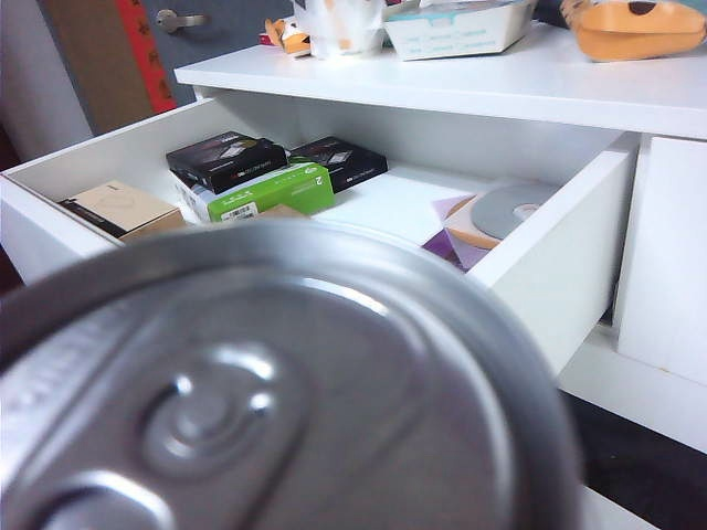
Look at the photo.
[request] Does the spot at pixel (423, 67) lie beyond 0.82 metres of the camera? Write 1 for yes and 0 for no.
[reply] 0
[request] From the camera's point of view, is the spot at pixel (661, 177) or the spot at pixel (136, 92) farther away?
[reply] the spot at pixel (136, 92)
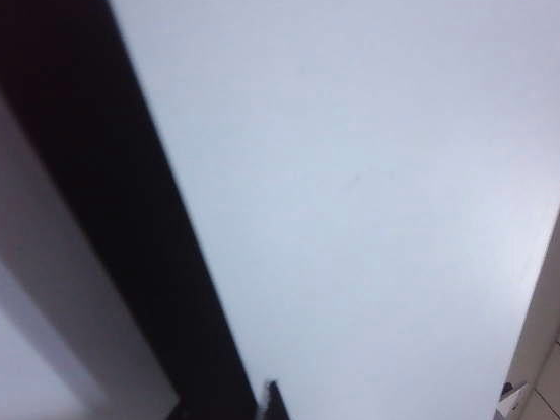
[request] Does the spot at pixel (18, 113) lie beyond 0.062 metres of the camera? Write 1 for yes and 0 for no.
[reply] 1
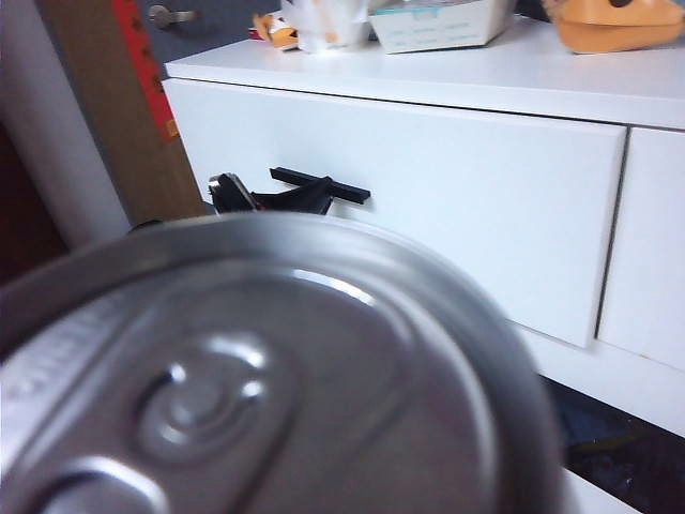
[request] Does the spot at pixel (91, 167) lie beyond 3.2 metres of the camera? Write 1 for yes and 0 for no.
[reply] 0
